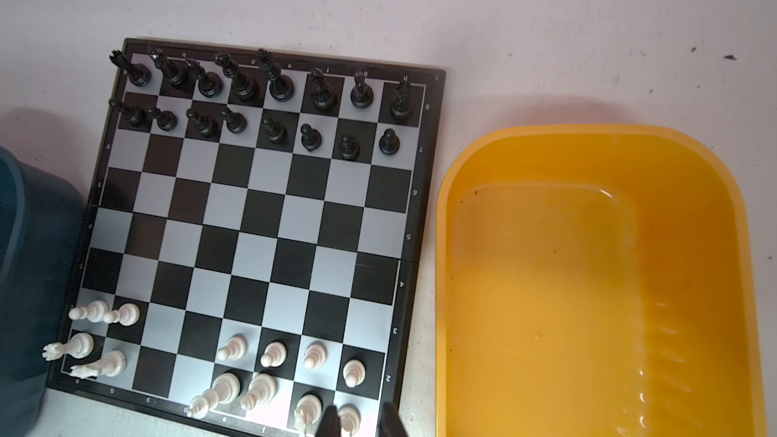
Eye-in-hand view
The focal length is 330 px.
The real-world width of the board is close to 28 cm.
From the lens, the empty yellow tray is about 18 cm away.
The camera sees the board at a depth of 26 cm.
